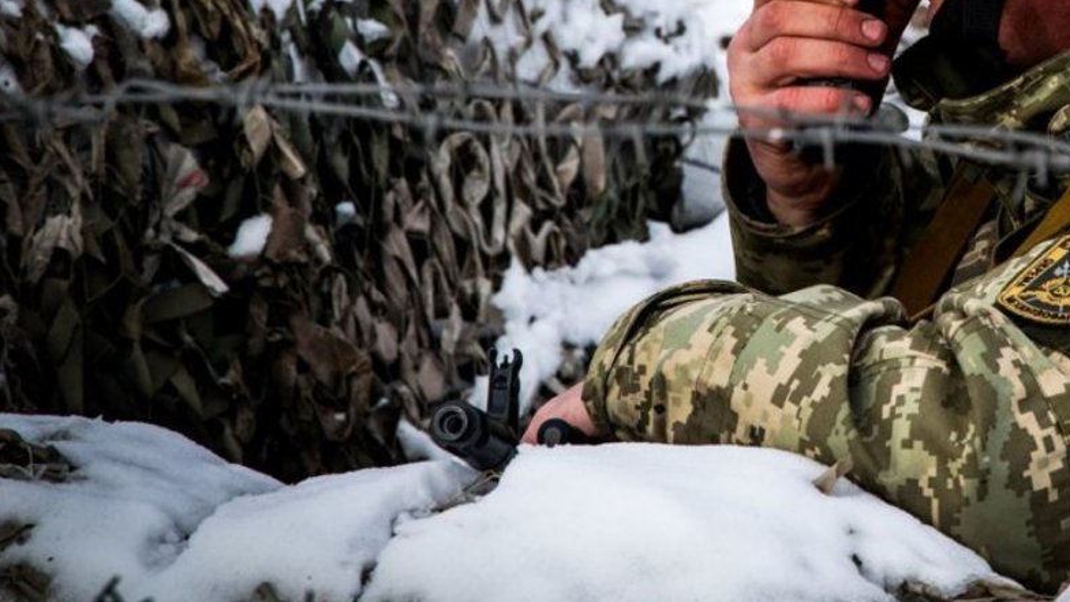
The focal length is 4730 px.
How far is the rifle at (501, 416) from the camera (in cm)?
204.7
